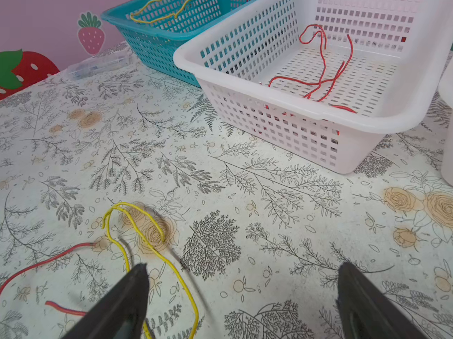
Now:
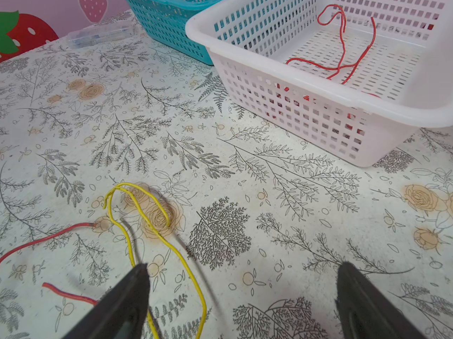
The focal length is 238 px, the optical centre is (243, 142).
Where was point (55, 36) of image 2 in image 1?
[57, 69]
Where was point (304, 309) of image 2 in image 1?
[291, 312]
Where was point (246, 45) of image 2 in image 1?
[232, 68]
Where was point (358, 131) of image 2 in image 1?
[333, 141]
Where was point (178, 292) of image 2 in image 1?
[173, 303]
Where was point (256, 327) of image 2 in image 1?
[246, 332]
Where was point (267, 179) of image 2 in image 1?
[255, 191]
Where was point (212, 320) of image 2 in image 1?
[205, 327]
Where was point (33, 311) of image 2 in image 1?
[36, 330]
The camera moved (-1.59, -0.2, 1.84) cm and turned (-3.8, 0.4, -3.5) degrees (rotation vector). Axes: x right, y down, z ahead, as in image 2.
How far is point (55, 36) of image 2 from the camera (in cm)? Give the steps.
Match in image 1: (57, 69)
Lens distortion: small, but non-square pixels can throw off triangulation
Estimated depth: about 56.1 cm
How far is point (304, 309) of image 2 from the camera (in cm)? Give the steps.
Match in image 1: (291, 312)
Lens distortion: small, but non-square pixels can throw off triangulation
Estimated depth: about 17.6 cm
